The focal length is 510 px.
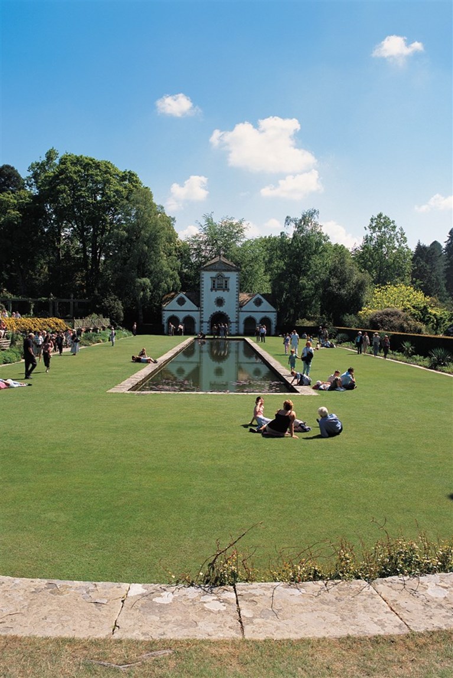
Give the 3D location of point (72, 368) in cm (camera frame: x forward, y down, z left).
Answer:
(2105, 122, 640)

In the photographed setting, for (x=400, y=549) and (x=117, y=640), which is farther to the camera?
(x=400, y=549)

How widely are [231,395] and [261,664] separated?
11761 millimetres

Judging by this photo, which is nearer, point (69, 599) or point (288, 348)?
point (69, 599)

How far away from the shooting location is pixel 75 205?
5522 cm

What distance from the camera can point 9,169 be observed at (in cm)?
6769

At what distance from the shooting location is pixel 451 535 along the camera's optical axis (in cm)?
532

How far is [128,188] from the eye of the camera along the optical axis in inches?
2301

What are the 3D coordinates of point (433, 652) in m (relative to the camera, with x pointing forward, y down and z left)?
(3.05, 1.90, -1.25)

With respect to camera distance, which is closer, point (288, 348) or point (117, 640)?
point (117, 640)

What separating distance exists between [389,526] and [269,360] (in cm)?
2009

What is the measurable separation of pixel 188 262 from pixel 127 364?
2021 inches

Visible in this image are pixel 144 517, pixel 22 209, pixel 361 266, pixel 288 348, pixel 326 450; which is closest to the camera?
pixel 144 517

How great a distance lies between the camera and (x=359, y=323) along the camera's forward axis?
50625mm

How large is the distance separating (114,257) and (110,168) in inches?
409

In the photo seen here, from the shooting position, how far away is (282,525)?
5508 mm

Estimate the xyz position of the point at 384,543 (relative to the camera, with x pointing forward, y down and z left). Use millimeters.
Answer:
(4891, 1987, -1526)

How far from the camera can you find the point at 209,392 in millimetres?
15258

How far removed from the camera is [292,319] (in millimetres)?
63344

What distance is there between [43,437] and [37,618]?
634 centimetres

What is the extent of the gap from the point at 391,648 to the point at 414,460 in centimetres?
549

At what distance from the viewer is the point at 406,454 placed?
8.56 meters

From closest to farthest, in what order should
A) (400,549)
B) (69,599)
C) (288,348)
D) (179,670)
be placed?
(179,670)
(69,599)
(400,549)
(288,348)
